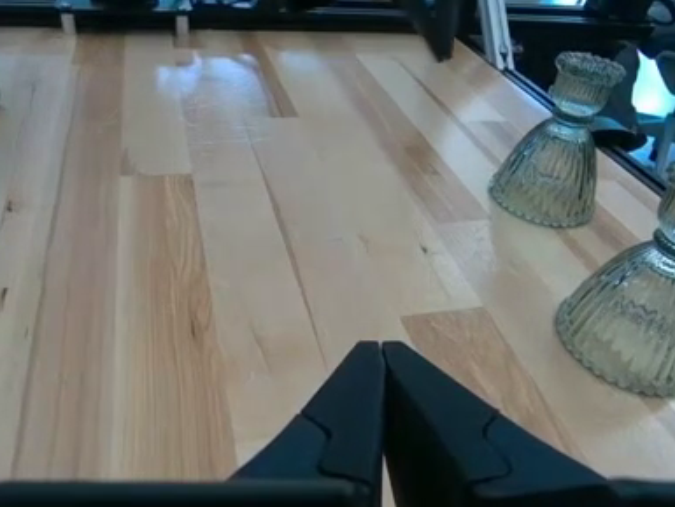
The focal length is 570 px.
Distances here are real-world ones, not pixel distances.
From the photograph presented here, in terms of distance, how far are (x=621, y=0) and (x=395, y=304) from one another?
64.0 centimetres

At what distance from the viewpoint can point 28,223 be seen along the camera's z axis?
31.0 centimetres

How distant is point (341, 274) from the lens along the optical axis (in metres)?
0.304

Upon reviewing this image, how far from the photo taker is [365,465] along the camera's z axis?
60 mm

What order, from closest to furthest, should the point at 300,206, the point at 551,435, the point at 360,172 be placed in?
the point at 551,435 < the point at 300,206 < the point at 360,172

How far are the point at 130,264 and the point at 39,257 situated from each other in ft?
0.153

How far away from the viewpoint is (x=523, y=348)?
0.274m

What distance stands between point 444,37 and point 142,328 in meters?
0.242

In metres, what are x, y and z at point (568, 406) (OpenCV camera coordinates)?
(0.102, 0.067, 0.247)

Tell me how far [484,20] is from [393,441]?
24.39 inches

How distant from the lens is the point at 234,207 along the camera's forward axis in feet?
1.130

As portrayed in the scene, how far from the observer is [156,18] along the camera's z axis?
22.92 inches

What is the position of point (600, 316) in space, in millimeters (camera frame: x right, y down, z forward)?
(123, 30, 266)

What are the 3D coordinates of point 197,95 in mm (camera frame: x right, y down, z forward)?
(-116, -130, 471)

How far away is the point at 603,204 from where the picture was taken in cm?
39.7

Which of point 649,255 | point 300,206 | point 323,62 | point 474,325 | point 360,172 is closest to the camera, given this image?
point 649,255

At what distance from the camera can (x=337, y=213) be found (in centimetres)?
35.1

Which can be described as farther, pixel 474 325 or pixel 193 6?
pixel 193 6

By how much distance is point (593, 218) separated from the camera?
0.380m

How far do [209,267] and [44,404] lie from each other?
105 mm

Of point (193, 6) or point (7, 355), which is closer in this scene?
point (7, 355)

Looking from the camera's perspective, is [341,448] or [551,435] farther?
[551,435]

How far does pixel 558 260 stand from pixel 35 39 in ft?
1.652
